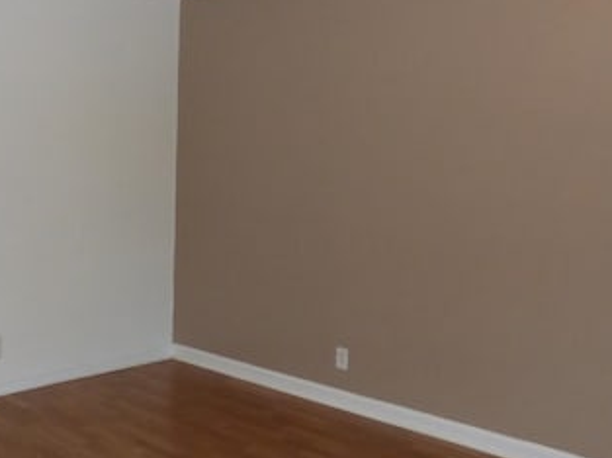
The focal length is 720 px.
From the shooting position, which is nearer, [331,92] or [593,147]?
[593,147]

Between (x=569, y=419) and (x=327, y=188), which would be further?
(x=327, y=188)

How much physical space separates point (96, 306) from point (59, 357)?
1.34 ft

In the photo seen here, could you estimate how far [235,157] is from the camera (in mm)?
4734

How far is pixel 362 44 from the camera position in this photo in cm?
414

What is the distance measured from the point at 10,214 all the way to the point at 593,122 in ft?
10.1

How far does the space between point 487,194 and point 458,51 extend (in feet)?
2.43

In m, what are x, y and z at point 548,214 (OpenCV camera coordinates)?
(1.12, -0.07, 3.63)

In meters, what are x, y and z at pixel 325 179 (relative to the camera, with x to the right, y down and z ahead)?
(0.10, -0.30, 4.34)

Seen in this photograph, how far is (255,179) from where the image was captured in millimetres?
4649

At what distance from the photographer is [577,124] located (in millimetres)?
3532

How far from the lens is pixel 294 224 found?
449 centimetres

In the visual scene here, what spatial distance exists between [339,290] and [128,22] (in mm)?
2215

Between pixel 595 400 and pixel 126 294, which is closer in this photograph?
pixel 595 400

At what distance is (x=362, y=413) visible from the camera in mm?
4234

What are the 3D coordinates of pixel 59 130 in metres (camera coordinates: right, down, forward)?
(-1.52, -0.61, 4.29)

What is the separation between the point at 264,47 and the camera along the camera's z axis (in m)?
4.54

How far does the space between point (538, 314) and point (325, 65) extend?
1787 mm

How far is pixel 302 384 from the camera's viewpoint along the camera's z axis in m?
4.50

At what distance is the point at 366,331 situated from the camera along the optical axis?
4220 millimetres

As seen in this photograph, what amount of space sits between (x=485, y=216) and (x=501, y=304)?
0.44 metres
